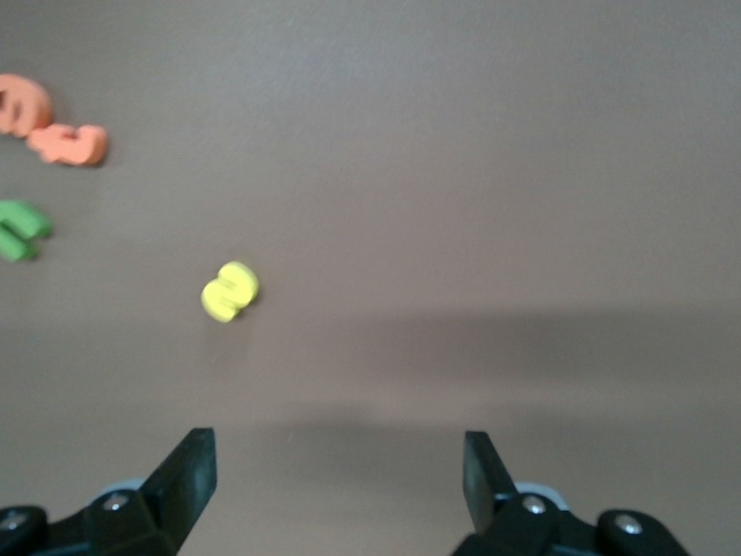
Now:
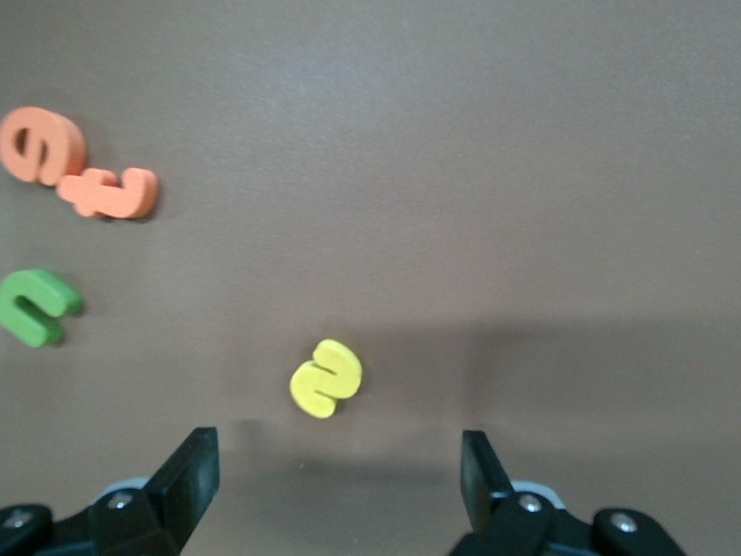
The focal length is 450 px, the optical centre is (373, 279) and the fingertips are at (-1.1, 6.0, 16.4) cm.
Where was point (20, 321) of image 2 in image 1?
[3, 240]
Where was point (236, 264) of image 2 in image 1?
[166, 203]
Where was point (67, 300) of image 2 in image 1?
[38, 226]
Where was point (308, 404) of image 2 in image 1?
[214, 311]
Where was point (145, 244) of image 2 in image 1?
[96, 185]
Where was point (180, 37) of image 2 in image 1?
[123, 23]
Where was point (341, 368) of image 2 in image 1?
[240, 282]
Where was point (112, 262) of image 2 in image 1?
[72, 198]
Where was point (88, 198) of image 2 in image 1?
[51, 148]
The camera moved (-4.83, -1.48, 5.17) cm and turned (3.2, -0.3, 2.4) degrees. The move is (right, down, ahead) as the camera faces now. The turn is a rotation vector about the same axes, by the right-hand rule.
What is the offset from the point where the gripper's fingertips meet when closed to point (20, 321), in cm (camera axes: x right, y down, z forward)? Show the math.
Match in image 1: (3, 240)
Lens distortion: small
Corrected for the turn = (3, 240) rotated by (-3.2, 0.3, -2.4) degrees = (7, 281)
Disparity in y = 281 - 321 = -40 px
Pixels from centre = 281 - 279 = 2 px
Depth = (focal length * move down - pixels from centre * move ahead) / disparity = (450 * (-1.48) - 2 * 5.17) / (-40) = (-666 - 10.34) / (-40) = -676.34 / (-40) = 16.9 cm
Right of the camera: about -13.5 cm
Down from the camera: about 1.6 cm
From the fingertips = (right, down, depth) - fingertips = (-13.5, 1.6, 16.9) - (-1.1, 6.0, 16.4) = (-12.4, -4.4, 0.5) cm
Between the fingers? no
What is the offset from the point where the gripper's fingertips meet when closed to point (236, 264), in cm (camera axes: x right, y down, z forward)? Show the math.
Match in image 1: (166, 203)
Lens distortion: small
Corrected for the turn = (166, 203) rotated by (-3.2, 0.3, -2.4) degrees = (168, 237)
Disparity in x = 168 - 236 = -68 px
Pixels from centre = 168 - 373 = -205 px
Depth = (focal length * move right - pixels from centre * move ahead) / disparity = (450 * (-4.83) - (-205) * 5.17) / (-68) = (-2173.5 - (-1059.85)) / (-68) = -1113.65 / (-68) = 16.4 cm
Right of the camera = (x - centre x) * depth / focal length = (236 - 373) * 16.4 / 450 = -5.0 cm
Down from the camera = (y - centre y) * depth / focal length = (264 - 279) * 16.4 / 450 = -0.5 cm
From the fingertips = (right, down, depth) - fingertips = (-5.0, -0.5, 16.4) - (-1.1, 6.0, 16.4) = (-3.9, -6.5, 0.0) cm
Between the fingers? no
